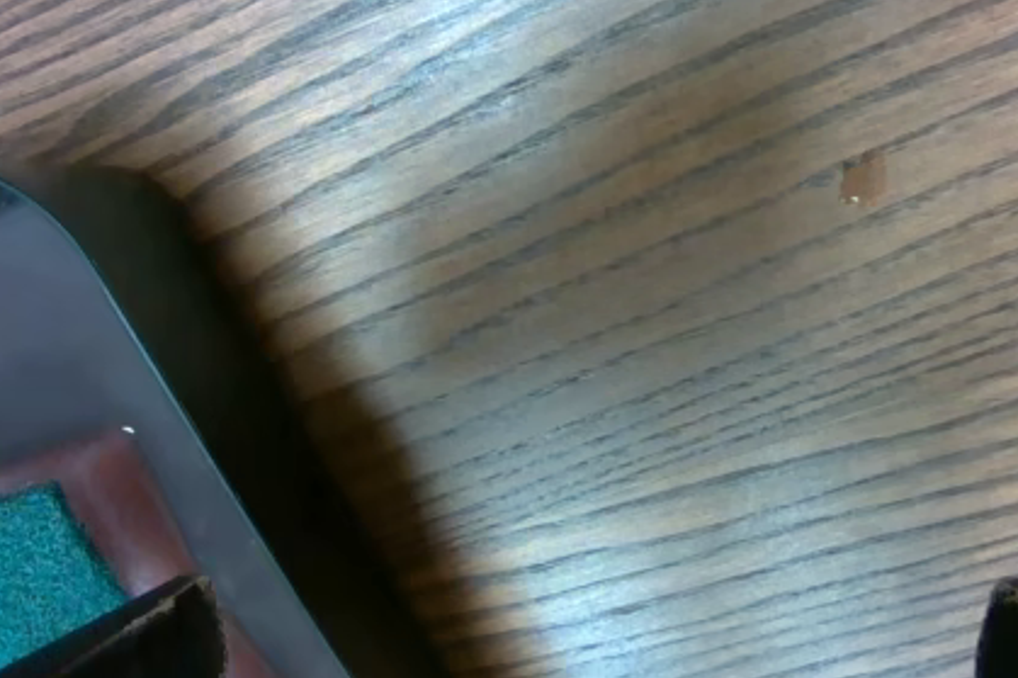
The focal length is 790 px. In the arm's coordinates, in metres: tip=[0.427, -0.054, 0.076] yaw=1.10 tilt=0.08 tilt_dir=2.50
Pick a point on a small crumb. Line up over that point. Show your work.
Small crumb: at (866, 166)
Spot straight below the gripper: (594, 364)
Gap right in the picture ≈ 0.053 m
Gap up in the picture ≈ 0.043 m
Picture right, in the arm's axes = (cos(yaw), sin(yaw)) = (cos(1.10), sin(1.10)) = (0.454, 0.891)
Picture up, in the arm's axes = (-sin(yaw), cos(yaw)) = (-0.891, 0.454)
Move = gap right × picture right + gap up × picture up = 0.053 × (0.454, 0.891) + 0.043 × (-0.891, 0.454) = (-0.014, 0.067) m
Target = tip + move = (0.427, -0.054) + (-0.014, 0.067) = (0.413, 0.013) m
Length of the move = √((-0.014)² + 0.067²) = 0.068 m
Lined up before the move (within 0.02 m)? 0.068 ≥ 0.02, so no
